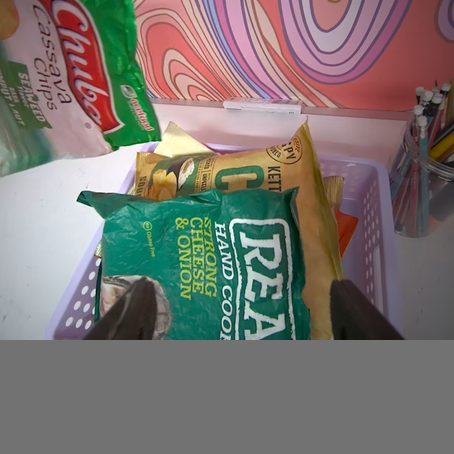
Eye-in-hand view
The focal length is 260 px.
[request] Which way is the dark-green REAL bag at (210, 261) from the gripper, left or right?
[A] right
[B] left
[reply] [B]
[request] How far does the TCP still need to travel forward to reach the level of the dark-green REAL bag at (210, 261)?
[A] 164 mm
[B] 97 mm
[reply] [B]
